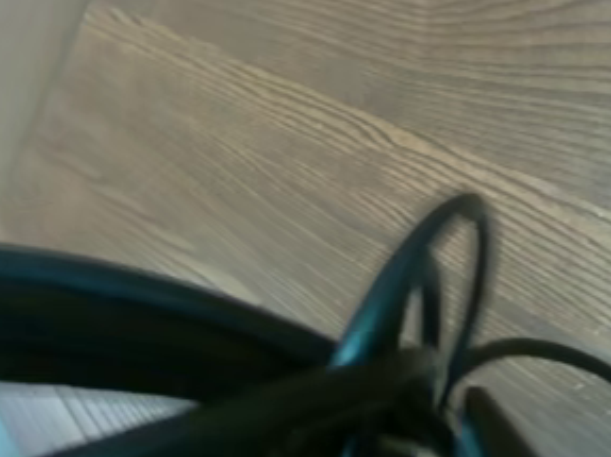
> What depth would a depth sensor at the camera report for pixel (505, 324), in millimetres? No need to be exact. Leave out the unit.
403
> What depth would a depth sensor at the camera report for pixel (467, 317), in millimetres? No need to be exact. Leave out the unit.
406
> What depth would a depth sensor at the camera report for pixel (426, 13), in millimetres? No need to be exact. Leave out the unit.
487
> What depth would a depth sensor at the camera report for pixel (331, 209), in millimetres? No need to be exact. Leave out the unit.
511
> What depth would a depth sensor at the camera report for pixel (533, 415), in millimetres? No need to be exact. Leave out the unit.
382
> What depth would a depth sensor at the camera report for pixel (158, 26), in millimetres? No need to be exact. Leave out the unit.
718
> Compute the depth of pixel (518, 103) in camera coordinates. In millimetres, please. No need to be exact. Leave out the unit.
423
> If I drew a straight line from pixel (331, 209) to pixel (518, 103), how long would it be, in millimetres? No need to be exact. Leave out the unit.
159
